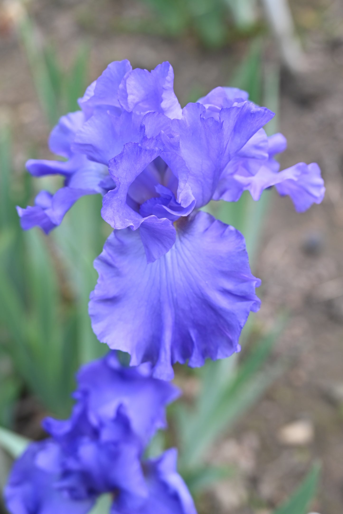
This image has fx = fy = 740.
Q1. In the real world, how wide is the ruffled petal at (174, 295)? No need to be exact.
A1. Roughly 8 cm.

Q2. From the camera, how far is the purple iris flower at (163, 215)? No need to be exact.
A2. 34 cm, roughly.

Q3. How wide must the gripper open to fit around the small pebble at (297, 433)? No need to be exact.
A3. I'd say 2 cm.

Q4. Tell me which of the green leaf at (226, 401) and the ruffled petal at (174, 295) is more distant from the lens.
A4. the green leaf

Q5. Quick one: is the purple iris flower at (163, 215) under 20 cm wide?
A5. Yes.

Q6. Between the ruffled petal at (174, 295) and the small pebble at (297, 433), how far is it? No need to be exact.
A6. My estimate is 37 cm.

